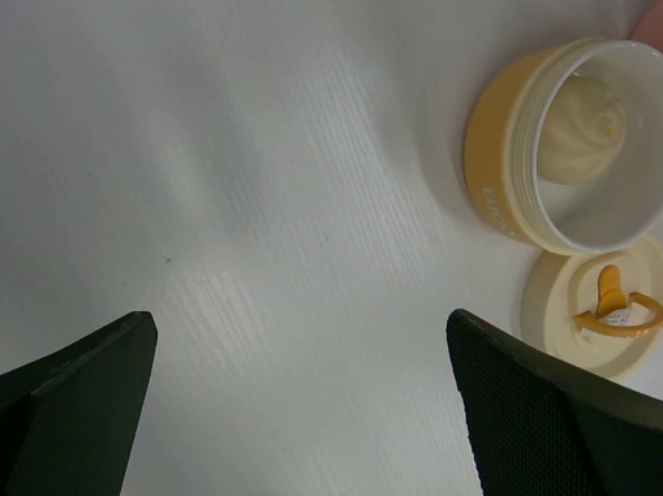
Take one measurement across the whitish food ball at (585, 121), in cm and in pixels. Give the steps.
Real span ~ 5.6 cm
Endpoints: (573, 184), (594, 78)
Span in the image = sqrt((594 - 573)**2 + (184 - 78)**2) = 108 px
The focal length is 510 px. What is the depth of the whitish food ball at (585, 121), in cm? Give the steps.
Depth = focal length * real span / span in the image = 510 * 5.6 / 108 = 26.4 cm
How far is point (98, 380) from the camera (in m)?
0.110
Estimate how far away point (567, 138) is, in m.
0.267
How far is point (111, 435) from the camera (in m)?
0.118
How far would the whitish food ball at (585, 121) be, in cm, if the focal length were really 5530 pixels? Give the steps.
Depth = focal length * real span / span in the image = 5530 * 5.6 / 108 = 286.7 cm
